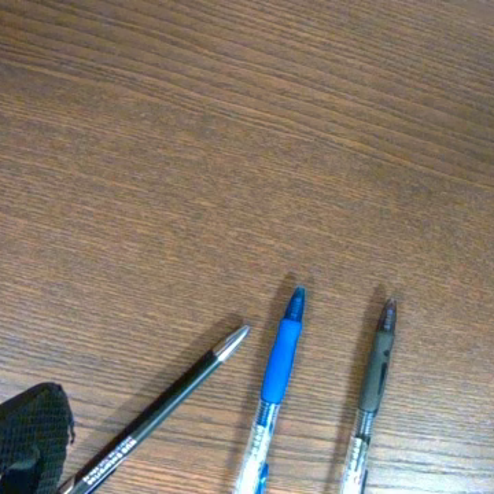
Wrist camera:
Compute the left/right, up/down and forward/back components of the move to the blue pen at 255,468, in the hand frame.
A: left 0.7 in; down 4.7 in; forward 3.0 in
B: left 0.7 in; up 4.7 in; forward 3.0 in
A
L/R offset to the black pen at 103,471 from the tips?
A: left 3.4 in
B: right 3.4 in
A
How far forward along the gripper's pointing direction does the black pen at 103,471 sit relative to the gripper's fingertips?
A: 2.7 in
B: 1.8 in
A
